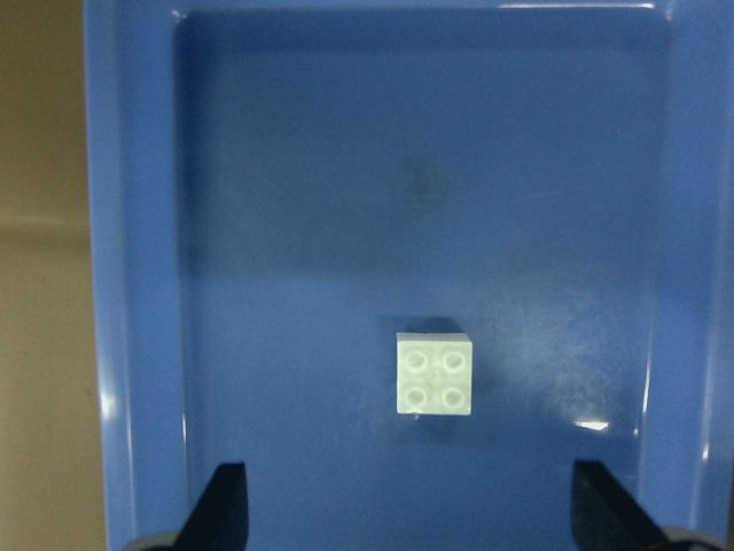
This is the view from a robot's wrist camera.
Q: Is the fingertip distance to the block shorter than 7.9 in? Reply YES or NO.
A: YES
